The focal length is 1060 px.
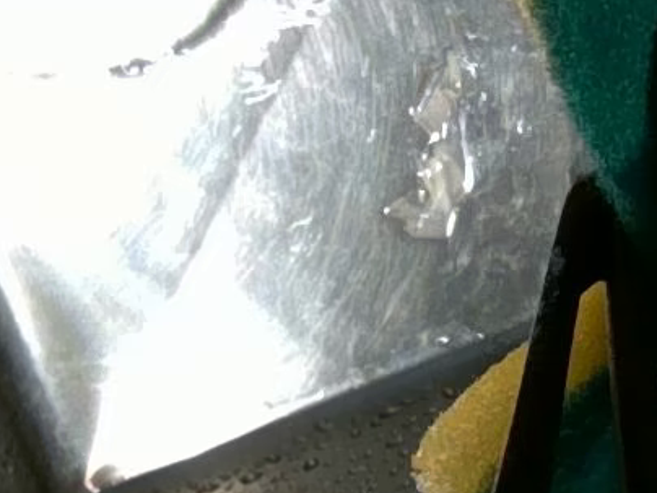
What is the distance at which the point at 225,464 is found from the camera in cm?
45.1

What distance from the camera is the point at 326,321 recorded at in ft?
1.488

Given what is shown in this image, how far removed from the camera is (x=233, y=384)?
0.448 meters

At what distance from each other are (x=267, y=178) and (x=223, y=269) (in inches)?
1.57

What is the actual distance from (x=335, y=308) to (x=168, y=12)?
135mm

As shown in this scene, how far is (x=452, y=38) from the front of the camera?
17.30 inches

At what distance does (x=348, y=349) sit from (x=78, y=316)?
0.107m

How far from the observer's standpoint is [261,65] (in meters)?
0.419

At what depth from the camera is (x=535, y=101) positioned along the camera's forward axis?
460 millimetres

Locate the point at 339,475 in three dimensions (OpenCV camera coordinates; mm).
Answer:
(6, 91, 430)

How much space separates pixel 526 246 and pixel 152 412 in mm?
172

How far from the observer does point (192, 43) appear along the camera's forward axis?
410mm

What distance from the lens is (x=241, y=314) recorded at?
0.443m

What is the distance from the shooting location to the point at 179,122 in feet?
1.364

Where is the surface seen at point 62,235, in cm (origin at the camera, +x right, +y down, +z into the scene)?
(-9.3, -0.4, 41.5)

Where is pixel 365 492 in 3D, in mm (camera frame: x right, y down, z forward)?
(16, 95, 417)
